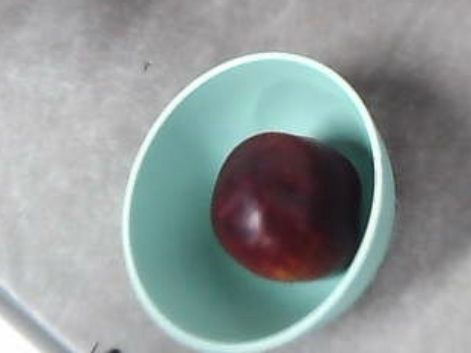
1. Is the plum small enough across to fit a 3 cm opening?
nope
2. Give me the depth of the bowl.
28.8 cm
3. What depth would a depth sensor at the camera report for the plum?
25.2 cm
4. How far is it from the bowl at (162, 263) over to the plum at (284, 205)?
6.9 cm
